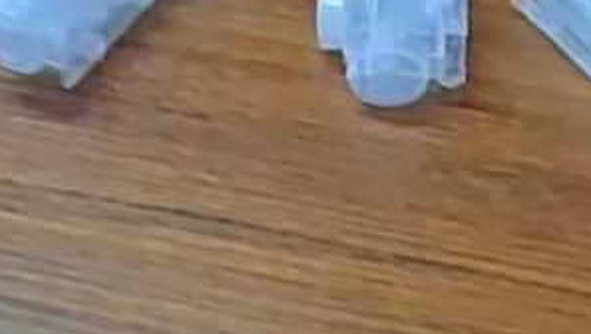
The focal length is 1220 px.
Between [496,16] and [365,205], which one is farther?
[496,16]

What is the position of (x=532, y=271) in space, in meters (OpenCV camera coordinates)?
(0.065, 0.029, 0.331)

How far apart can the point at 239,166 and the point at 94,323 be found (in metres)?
0.064

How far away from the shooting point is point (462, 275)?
1.082ft

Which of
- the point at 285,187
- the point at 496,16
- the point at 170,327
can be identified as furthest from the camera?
the point at 496,16

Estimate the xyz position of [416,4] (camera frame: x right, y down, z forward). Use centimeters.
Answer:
(3.6, -4.8, 36.2)

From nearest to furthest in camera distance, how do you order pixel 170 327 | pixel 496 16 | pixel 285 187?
pixel 170 327
pixel 285 187
pixel 496 16

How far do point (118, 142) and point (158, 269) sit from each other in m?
0.047

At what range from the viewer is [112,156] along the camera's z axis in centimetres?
35.4

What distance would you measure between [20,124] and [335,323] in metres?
0.112

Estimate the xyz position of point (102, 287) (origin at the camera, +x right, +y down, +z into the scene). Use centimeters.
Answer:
(-5.0, 3.1, 32.6)

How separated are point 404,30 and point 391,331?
0.091 m

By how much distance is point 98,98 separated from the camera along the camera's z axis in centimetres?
36.9

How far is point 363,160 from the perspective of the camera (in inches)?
14.05

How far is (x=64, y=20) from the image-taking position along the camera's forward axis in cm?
35.4

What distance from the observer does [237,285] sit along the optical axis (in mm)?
327

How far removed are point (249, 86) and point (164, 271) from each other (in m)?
0.072

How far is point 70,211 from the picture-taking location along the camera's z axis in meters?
0.340

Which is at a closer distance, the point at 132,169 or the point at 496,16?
the point at 132,169

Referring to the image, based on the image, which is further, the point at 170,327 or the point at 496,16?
the point at 496,16

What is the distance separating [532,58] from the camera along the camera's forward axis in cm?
38.2

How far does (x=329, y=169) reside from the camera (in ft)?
1.165

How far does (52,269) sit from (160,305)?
3.1 centimetres
